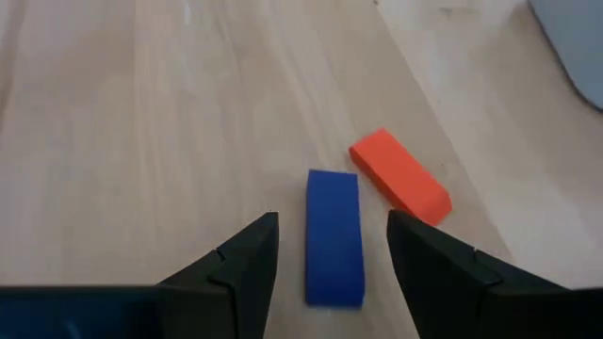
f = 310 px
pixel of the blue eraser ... <334, 234>
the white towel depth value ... Not in view.
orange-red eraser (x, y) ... <400, 184>
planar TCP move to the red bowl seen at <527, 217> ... Not in frame.
